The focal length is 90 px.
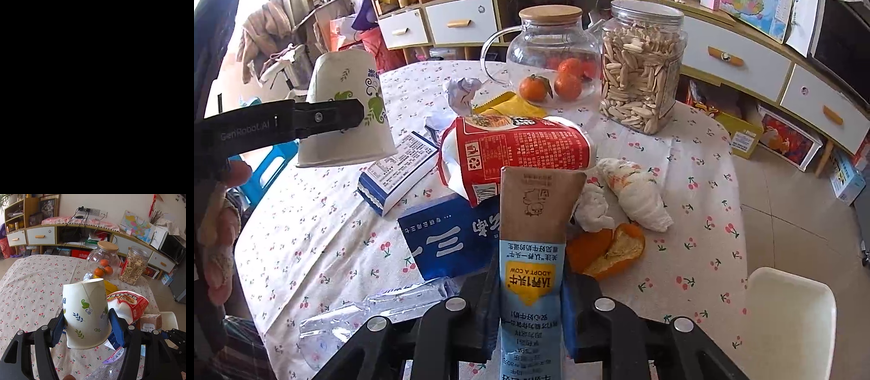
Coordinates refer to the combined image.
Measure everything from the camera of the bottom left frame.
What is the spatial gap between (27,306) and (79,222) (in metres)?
0.79

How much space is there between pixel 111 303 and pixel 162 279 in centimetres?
141.6

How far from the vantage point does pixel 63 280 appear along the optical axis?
0.31m

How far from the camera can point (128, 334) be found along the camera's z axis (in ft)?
0.23

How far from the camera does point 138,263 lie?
0.981 feet

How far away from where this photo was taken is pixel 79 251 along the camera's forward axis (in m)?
0.88

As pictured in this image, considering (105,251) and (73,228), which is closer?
(105,251)

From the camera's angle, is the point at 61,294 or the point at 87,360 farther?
the point at 61,294

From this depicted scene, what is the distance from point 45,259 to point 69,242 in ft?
1.74

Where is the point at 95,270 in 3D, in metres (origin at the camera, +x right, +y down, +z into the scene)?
(0.011, -0.066, 0.351)

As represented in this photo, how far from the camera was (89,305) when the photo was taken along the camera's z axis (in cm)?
9.4

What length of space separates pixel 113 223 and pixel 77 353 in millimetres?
1041

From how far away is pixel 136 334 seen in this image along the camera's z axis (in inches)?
2.52

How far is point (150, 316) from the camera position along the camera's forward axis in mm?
163

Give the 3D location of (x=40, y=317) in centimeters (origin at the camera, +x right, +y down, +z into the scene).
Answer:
(-15.1, 8.8, 21.0)

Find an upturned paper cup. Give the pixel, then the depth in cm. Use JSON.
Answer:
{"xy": [85, 312], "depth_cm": 9.2}

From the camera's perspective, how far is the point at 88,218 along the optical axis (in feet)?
2.21

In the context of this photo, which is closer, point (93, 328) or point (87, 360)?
point (93, 328)
